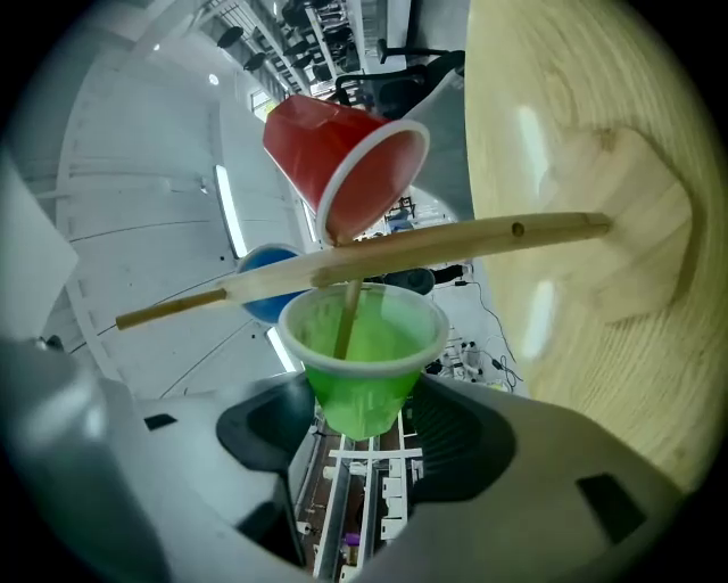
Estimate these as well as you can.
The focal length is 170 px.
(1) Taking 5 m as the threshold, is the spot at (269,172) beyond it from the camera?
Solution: nope
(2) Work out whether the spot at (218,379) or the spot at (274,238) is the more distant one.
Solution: The spot at (274,238), by depth.
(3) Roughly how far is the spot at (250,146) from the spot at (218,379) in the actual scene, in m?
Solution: That's roughly 3.78 m.
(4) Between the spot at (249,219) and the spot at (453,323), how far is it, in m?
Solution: Best guess: 3.63 m.
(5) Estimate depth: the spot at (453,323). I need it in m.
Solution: It's roughly 2.35 m from the lens.
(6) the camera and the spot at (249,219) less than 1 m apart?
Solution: nope
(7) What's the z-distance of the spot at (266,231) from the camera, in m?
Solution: Roughly 2.91 m from the viewpoint.
